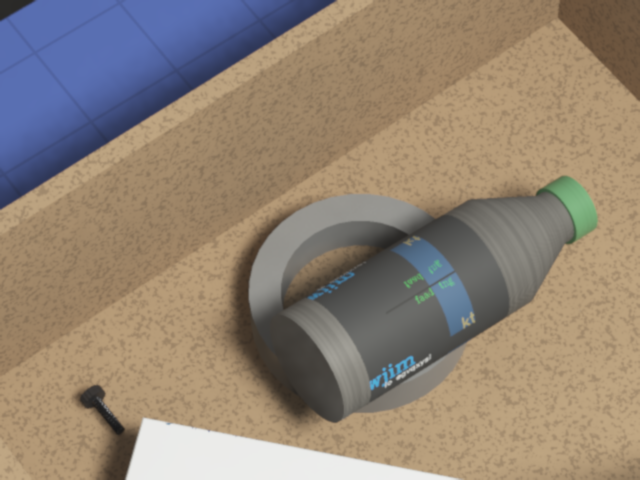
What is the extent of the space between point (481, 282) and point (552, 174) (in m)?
0.133

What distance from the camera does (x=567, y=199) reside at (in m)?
1.186

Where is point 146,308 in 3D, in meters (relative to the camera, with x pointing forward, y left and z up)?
(1.230, 0.084, -0.033)

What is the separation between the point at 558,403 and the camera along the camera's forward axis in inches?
47.33

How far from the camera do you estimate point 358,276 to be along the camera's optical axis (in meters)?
1.145

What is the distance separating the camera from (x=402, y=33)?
3.991 ft

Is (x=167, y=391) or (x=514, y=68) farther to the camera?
(x=514, y=68)

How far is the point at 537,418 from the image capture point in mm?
1198

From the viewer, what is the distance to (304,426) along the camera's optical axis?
1198 millimetres

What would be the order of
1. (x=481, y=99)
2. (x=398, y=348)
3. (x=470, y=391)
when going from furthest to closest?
(x=481, y=99)
(x=470, y=391)
(x=398, y=348)

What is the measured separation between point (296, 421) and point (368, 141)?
0.159 meters

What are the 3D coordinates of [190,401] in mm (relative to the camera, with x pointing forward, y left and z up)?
(1205, 61, -76)

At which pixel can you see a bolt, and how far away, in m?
(96, 401), 1.197 m

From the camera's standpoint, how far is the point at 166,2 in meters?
1.323

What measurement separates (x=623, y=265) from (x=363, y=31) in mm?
175

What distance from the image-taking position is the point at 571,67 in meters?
1.296

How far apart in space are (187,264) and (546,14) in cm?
22.8

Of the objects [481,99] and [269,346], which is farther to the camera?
[481,99]
